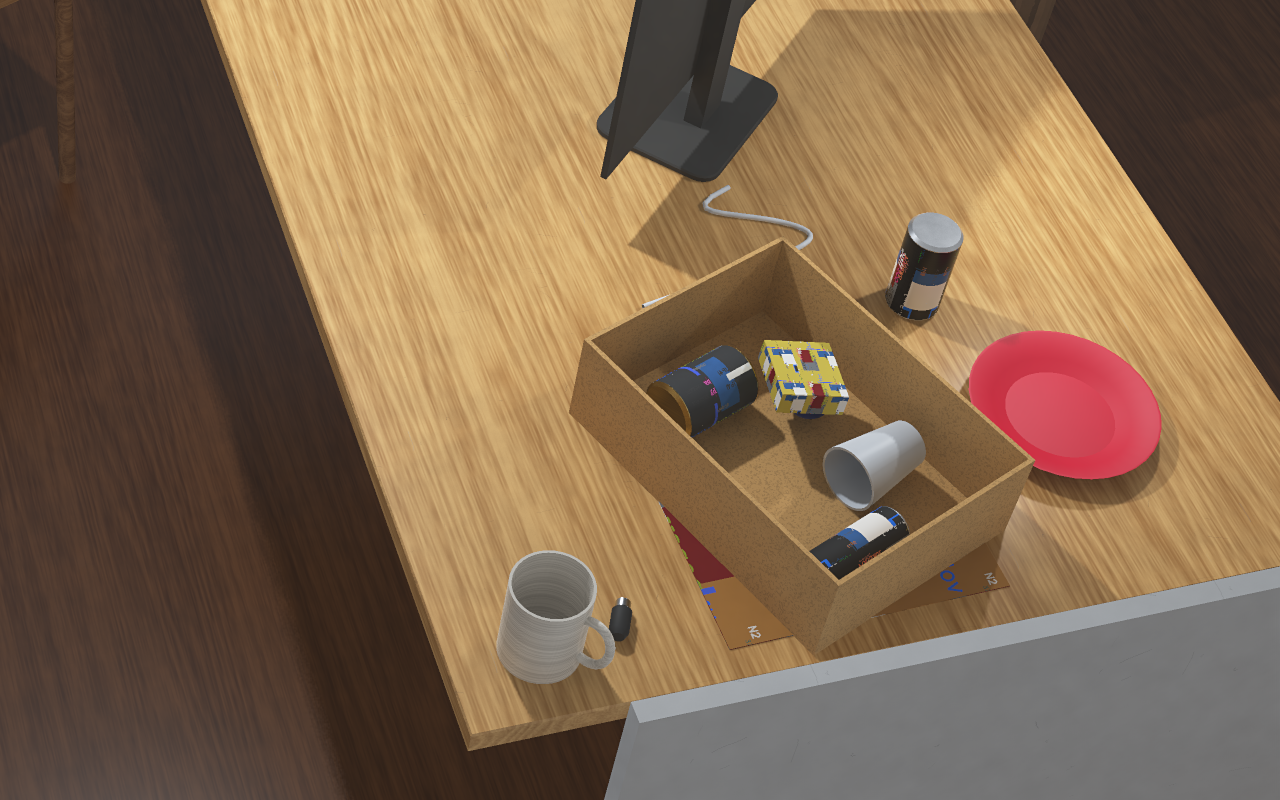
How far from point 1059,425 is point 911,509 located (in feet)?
0.785

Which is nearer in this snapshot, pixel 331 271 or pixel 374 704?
pixel 331 271

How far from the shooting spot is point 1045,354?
110.76 inches

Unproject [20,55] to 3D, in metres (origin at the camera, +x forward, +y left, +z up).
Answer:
(4.162, 1.082, 0.602)

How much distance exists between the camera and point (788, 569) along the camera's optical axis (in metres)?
2.444

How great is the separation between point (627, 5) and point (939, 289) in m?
0.640

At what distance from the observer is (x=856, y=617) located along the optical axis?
248.8 centimetres

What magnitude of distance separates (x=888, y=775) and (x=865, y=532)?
527 millimetres

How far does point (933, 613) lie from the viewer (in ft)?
8.330

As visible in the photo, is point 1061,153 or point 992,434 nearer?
point 992,434

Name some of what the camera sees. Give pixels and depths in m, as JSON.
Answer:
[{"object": "mug", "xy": [547, 639], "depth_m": 2.341}, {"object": "plate", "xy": [1067, 403], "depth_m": 2.776}]

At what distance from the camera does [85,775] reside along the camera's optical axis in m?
3.228

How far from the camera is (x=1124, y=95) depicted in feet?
15.044

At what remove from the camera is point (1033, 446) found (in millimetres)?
2720

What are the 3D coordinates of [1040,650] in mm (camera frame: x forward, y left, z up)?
(1955, -329, -206)

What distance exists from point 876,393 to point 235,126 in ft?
5.870

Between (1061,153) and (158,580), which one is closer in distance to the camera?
(1061,153)

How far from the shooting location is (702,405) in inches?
102.27
